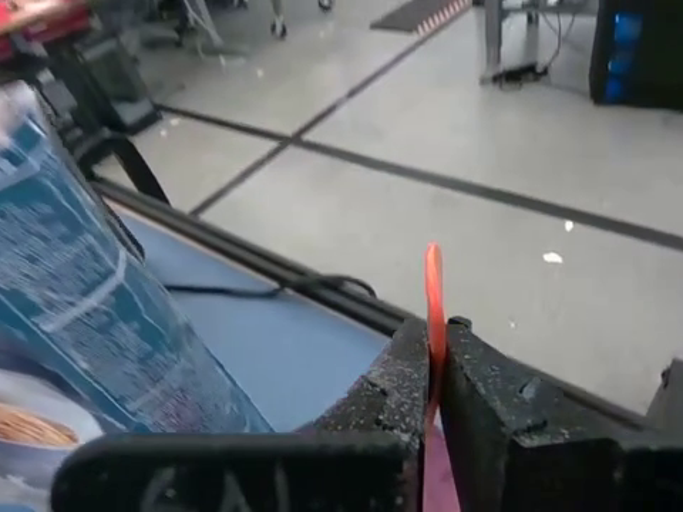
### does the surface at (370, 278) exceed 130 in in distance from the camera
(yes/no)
No

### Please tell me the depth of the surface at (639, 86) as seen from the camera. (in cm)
185.3 cm

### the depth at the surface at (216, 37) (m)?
3.312 m

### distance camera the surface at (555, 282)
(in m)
1.394 m

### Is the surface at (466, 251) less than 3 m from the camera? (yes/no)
Yes

